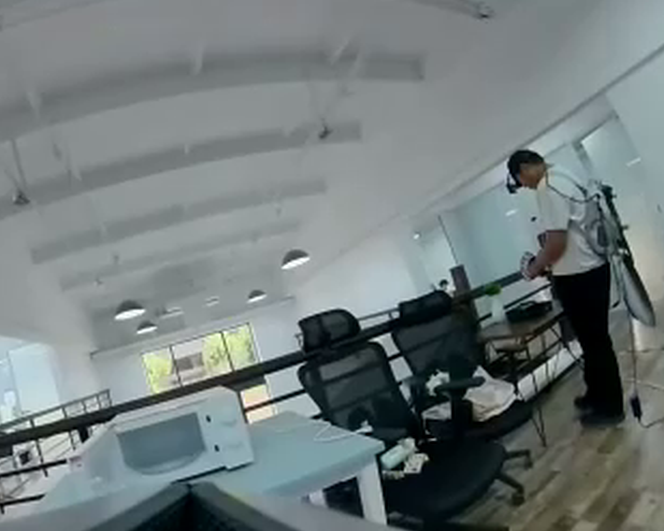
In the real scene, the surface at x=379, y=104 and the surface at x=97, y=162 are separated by 3.8 metres, point to point.
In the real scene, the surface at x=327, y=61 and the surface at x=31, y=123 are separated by 3.0 metres, point to point.
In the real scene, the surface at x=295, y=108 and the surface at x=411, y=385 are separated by 3.7 metres, point to point.
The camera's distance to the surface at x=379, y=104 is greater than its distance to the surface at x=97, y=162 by 1.4 metres.
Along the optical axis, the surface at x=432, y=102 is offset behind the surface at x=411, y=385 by 2.9 metres.
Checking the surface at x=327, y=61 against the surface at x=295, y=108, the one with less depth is the surface at x=327, y=61.
